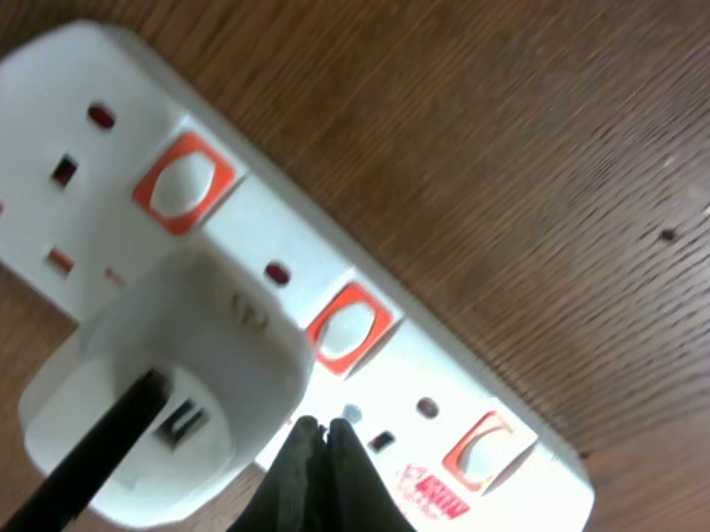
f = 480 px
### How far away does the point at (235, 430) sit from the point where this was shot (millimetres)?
That's 97 mm.

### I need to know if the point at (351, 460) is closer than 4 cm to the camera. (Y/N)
N

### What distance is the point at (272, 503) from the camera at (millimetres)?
Around 60 mm.

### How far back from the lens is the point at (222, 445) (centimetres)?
Roughly 9.9 cm.

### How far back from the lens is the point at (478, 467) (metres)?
It's about 0.140 m away.

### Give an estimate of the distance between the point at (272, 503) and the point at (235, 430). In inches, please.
Roughly 1.6 in.

